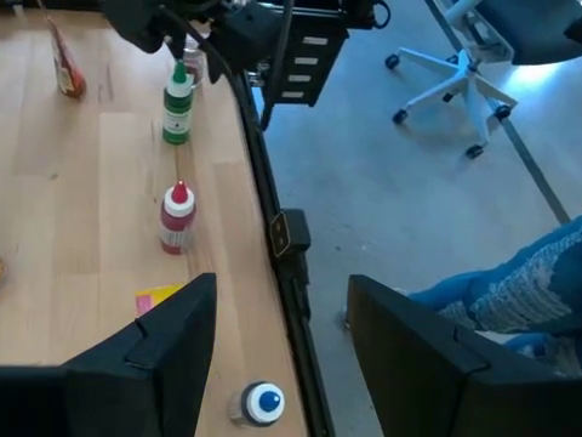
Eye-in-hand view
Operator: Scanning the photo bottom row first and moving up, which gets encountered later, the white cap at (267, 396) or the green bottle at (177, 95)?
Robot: the green bottle
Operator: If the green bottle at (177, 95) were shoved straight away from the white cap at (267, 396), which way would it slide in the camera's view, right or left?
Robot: left
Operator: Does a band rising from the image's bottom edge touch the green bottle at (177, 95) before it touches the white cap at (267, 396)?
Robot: no
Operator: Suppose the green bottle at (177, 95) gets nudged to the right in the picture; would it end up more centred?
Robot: yes
